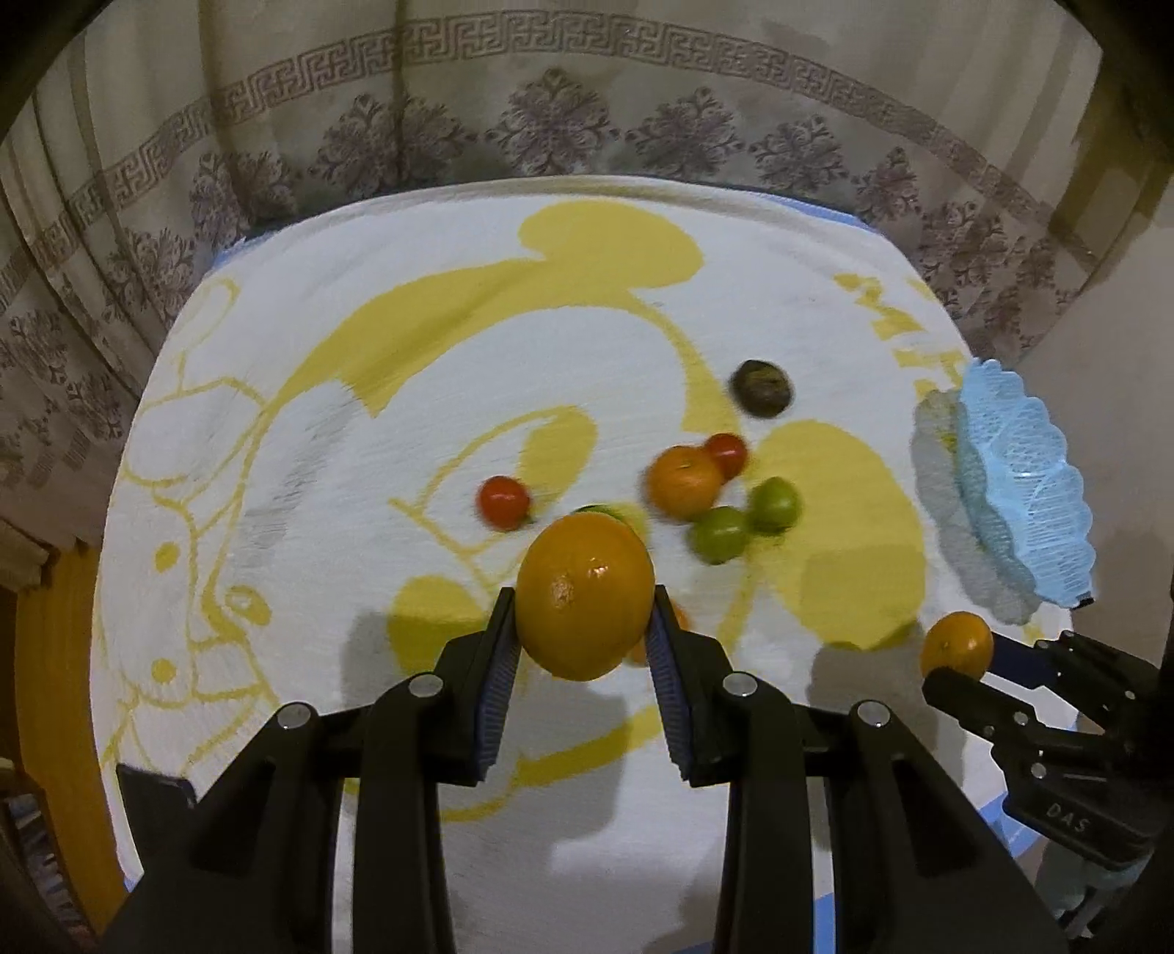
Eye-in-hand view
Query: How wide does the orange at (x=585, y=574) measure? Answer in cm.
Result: 3.4 centimeters
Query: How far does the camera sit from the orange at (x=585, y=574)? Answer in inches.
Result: 4.0 inches.
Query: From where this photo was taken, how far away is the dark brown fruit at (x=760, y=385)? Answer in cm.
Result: I'd estimate 26.1 centimeters.
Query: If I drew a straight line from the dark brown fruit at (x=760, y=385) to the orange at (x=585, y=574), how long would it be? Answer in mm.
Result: The distance is about 210 millimeters.
